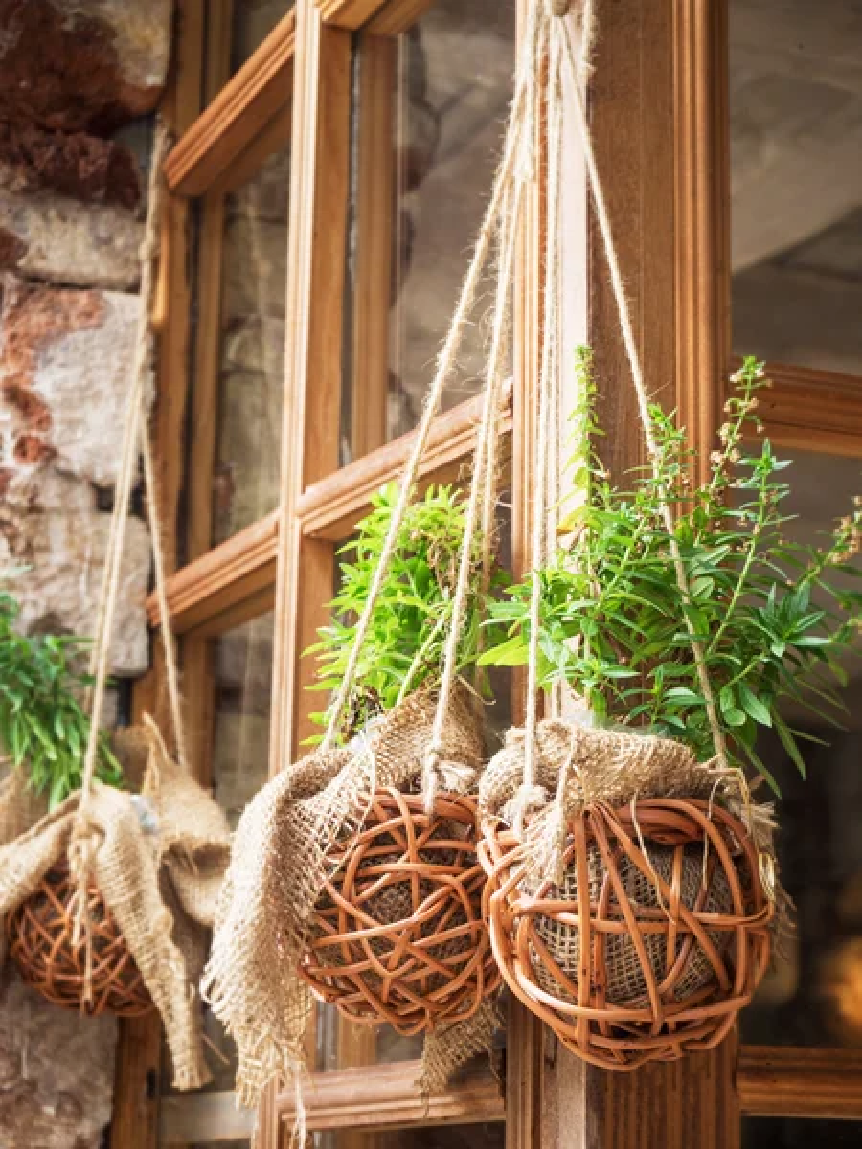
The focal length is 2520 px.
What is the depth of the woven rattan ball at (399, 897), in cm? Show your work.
Opposite edges: (403, 791), (404, 1035)
True size: about 17.6 cm
Size in the image = sqrt((404 - 403)^2 + (1035 - 791)^2) = 244 px
Distance = focal length * true size / size in the image = 2520 * 17.6 / 244 = 181.8 cm
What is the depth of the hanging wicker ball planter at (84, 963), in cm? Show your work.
Opposite edges: (57, 863), (134, 1017)
True size: about 17.4 cm
Size in the image = sqrt((134 - 57)^2 + (1017 - 863)^2) = 172 px
Distance = focal length * true size / size in the image = 2520 * 17.4 / 172 = 254.9 cm
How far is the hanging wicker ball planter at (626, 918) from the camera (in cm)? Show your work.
Opposite edges: (482, 912), (775, 912)
True size: about 19.1 cm
Size in the image = 775 - 482 = 293 px
Distance = focal length * true size / size in the image = 2520 * 19.1 / 293 = 164.3 cm
